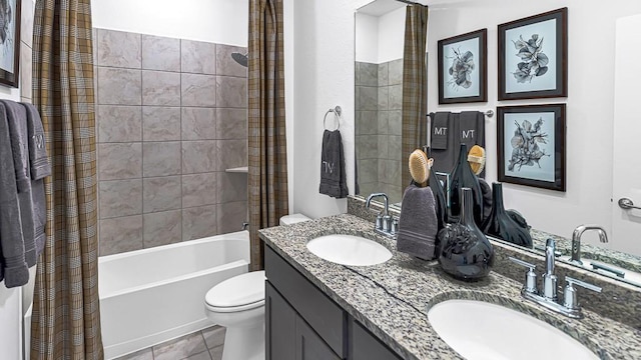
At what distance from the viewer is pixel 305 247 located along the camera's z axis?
132 centimetres

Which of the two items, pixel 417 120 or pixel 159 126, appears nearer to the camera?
pixel 417 120

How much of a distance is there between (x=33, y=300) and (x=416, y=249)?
175 cm

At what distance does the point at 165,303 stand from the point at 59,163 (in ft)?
3.40

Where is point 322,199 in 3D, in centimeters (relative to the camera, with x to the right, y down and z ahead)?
(1, 13, 221)

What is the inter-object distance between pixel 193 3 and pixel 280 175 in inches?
59.2

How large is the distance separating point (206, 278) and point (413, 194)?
1635mm

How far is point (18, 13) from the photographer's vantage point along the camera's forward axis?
4.57 ft

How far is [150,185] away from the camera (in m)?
2.54

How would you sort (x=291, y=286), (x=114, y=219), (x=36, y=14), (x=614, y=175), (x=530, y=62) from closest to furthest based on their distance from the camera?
1. (x=614, y=175)
2. (x=530, y=62)
3. (x=291, y=286)
4. (x=36, y=14)
5. (x=114, y=219)

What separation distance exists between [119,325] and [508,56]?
237 centimetres

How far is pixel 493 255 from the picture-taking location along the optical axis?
3.18ft

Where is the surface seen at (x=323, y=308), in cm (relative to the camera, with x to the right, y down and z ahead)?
(1, 39, 102)

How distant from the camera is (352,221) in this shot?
1691 mm

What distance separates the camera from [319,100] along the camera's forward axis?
7.16 feet

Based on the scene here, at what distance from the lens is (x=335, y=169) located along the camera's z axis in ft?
6.40

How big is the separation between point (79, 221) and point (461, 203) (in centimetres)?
176

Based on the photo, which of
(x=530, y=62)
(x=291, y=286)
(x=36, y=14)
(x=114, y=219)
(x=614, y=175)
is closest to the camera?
(x=614, y=175)

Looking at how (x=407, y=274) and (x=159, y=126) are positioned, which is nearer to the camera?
(x=407, y=274)

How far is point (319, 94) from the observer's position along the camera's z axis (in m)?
2.18

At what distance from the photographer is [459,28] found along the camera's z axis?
122 cm

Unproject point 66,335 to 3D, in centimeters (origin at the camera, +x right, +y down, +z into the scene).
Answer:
(-128, 79, 168)
